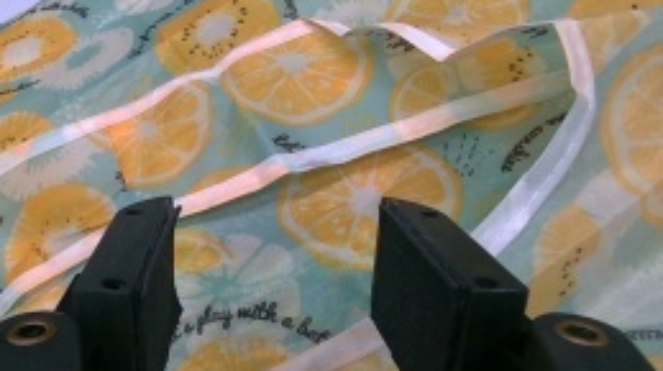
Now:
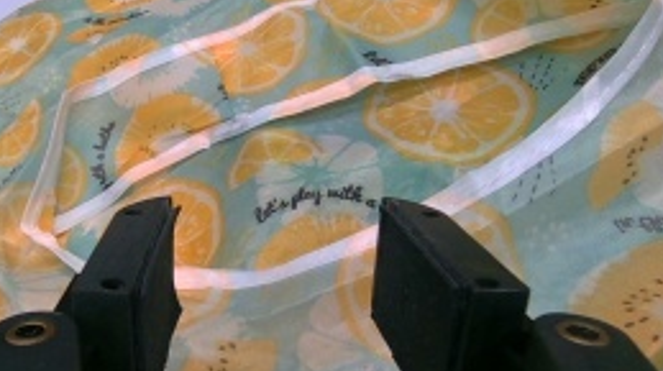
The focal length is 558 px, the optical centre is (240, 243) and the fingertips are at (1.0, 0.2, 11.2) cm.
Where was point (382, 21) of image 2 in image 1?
[293, 98]
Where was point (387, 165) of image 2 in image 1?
[304, 273]
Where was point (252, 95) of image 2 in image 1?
[153, 187]
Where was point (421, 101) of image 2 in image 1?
[339, 189]
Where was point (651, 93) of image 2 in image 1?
[582, 197]
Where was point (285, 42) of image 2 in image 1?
[188, 123]
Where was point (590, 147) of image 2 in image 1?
[522, 261]
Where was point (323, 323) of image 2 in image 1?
out of view
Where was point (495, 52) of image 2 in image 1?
[416, 132]
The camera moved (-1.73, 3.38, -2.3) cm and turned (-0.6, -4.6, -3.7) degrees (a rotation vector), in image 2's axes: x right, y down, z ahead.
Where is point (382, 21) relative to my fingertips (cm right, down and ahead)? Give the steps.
In image 1: (293, 98)
Lens distortion: small
Corrected for the turn = (293, 98) rotated by (0.6, 4.6, 3.7) degrees = (348, 95)
Parallax in y = 95 - 21 = 74 px
Pixels from centre = 95 - 243 = -148 px
Depth = (focal length · move down - pixels from centre · move ahead) / parallax = (558 · 3.38 - (-148) · (-2.3)) / 74 = (1886.04 - 340.4) / 74 = 1545.64 / 74 = 20.9 cm
Right of the camera = (x - centre x) · depth / focal length = (382 - 240) · 20.9 / 558 = 5.3 cm
Down from the camera = (y - centre y) · depth / focal length = (21 - 243) · 20.9 / 558 = -8.3 cm
From the fingertips = (right, down, depth) - fingertips = (5.3, -8.3, 20.9) - (1.0, 0.2, 11.2) = (4.3, -8.5, 9.7) cm
Is that point where the fingertips would close? no
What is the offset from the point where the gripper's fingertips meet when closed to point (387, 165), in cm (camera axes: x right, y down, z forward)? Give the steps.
In image 1: (304, 273)
Lens distortion: small
Corrected for the turn = (304, 273) rotated by (0.6, 4.6, 3.7) degrees = (348, 273)
Parallax in y = 273 - 165 = 108 px
Pixels from centre = 273 - 243 = 30 px
Depth = (focal length · move down - pixels from centre · move ahead) / parallax = (558 · 3.38 - 30 · (-2.3)) / 108 = (1886.04 - (-69)) / 108 = 1955.04 / 108 = 18.1 cm
Right of the camera = (x - centre x) · depth / focal length = (387 - 240) · 18.1 / 558 = 4.8 cm
Down from the camera = (y - centre y) · depth / focal length = (165 - 243) · 18.1 / 558 = -2.5 cm
From the fingertips = (right, down, depth) - fingertips = (4.8, -2.5, 18.1) - (1.0, 0.2, 11.2) = (3.8, -2.7, 6.9) cm
Is that point where the fingertips would close? no
